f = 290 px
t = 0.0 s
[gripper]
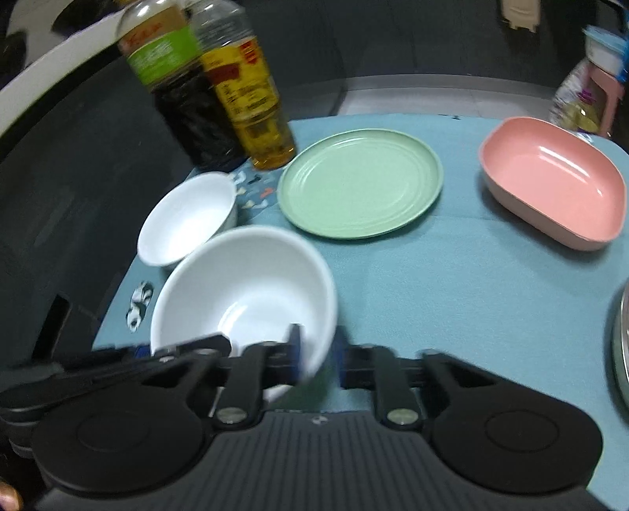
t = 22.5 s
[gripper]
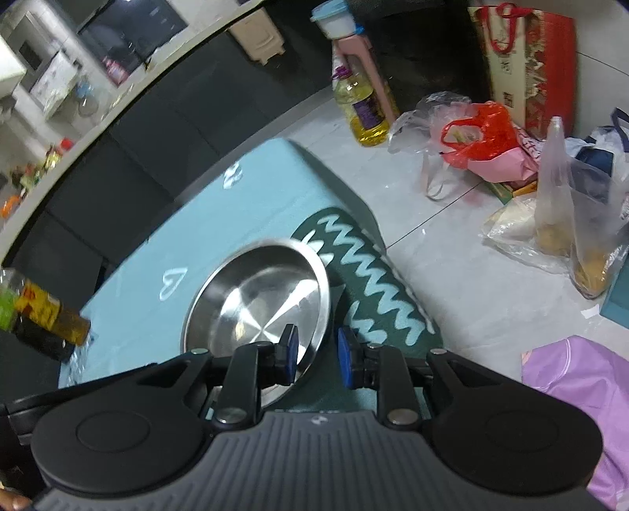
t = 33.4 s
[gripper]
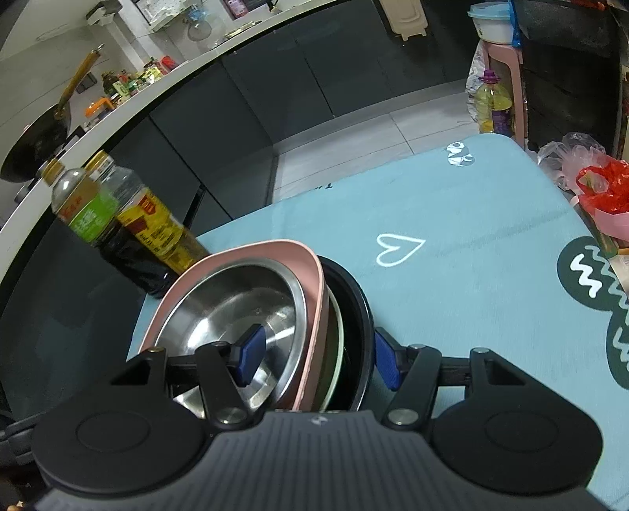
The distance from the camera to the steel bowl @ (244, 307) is 187 millimetres.
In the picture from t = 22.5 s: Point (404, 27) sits 600 millimetres from the camera.
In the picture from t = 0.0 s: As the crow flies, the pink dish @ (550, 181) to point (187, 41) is 372 millimetres.
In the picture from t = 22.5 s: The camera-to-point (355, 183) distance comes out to 1062 millimetres.
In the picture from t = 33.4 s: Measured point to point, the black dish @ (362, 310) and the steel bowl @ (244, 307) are 85 millimetres apart.
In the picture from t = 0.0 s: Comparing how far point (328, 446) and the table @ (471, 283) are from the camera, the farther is the table @ (471, 283).
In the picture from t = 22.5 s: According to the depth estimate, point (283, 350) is 106 millimetres from the camera.
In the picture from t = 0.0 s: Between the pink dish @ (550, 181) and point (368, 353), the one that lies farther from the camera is the pink dish @ (550, 181).
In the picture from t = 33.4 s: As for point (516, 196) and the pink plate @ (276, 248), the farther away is point (516, 196).
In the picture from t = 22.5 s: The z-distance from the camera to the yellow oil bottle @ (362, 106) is 997 millimetres.
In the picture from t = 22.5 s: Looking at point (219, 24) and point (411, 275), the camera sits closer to point (411, 275).
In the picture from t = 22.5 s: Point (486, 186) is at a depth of 765 millimetres.
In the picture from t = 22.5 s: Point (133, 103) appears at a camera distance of 1157 millimetres.
